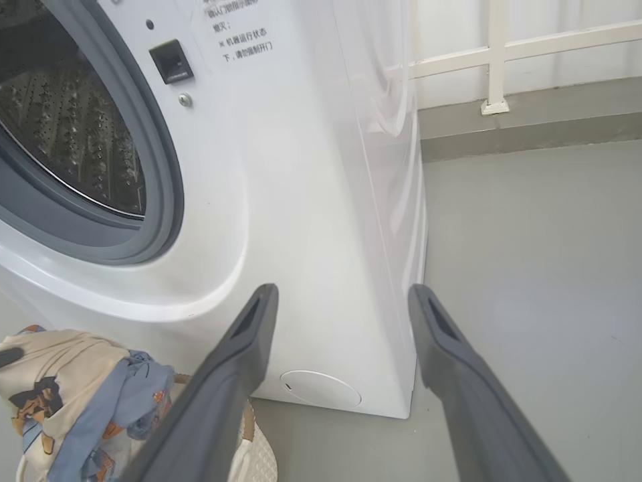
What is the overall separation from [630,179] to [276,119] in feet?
2.530

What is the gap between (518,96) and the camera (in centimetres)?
85.9

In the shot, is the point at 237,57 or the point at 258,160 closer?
the point at 237,57

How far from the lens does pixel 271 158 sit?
7.66 inches

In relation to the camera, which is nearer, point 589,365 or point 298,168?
point 298,168

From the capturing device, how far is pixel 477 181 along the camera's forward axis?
738 mm

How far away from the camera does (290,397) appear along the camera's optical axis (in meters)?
0.434

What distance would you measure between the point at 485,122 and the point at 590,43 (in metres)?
0.271

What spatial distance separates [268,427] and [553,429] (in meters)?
0.352

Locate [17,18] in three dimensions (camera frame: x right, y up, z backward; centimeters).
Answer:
(-37.9, 27.8, -39.4)

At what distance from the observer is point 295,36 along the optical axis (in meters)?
0.149

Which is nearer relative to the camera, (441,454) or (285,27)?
(285,27)

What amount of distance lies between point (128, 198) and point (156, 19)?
31.5cm

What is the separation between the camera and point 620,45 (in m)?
0.750

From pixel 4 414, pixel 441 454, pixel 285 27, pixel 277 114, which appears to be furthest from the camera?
pixel 4 414

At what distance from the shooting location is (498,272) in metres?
0.539

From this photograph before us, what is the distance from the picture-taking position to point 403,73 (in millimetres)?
389

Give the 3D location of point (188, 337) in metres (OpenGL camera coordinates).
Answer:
(-0.157, -0.114, -0.391)

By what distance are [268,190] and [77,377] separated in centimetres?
24.0

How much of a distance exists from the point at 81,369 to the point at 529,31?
1.022m

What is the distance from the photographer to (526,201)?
0.647m

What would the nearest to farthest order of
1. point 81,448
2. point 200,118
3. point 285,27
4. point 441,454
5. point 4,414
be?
1. point 285,27
2. point 200,118
3. point 81,448
4. point 441,454
5. point 4,414

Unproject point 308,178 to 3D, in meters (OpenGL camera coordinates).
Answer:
(-0.007, 0.037, -0.196)
